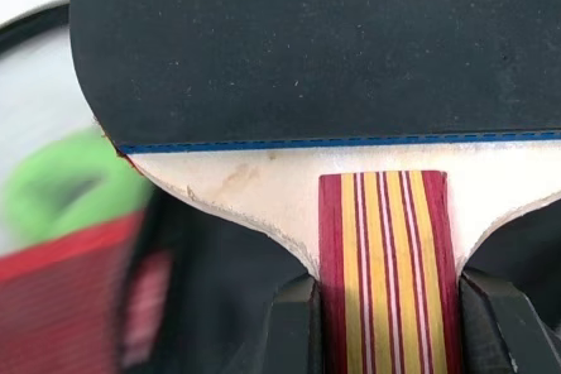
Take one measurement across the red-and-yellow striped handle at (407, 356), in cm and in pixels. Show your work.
Physical size ≈ 2.2 cm
Edge pixels: (327, 361), (461, 353)
Size in pixels = √((461 − 327)² + (361 − 353)²) = 134 px
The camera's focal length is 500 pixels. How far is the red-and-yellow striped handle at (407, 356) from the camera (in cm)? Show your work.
Depth = focal length × physical size ÷ size in pixels = 500 × 2.2 ÷ 134 = 8.2 cm
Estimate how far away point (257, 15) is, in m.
0.11
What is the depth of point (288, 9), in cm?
10.6
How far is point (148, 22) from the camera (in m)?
0.11
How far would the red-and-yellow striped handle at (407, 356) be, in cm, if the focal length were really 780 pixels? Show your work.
Depth = focal length × physical size ÷ size in pixels = 780 × 2.2 ÷ 134 = 12.8 cm
